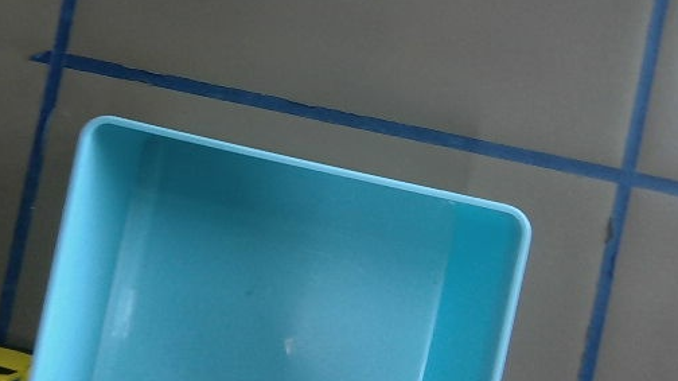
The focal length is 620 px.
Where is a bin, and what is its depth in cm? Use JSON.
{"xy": [271, 300], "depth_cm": 43.4}
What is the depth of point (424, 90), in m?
0.439
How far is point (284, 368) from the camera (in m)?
0.434
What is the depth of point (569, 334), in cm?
43.7
